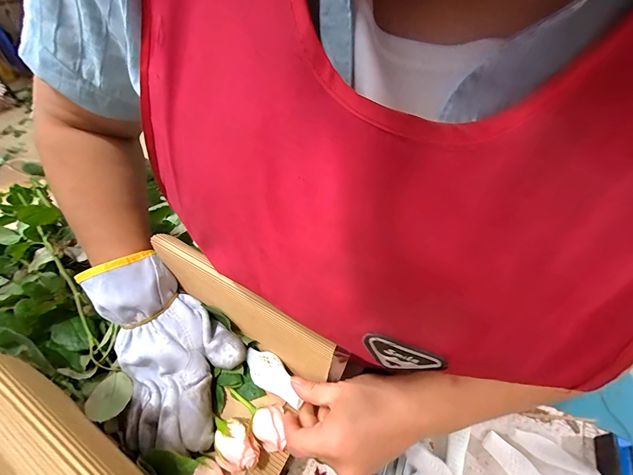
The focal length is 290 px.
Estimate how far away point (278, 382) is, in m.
0.289
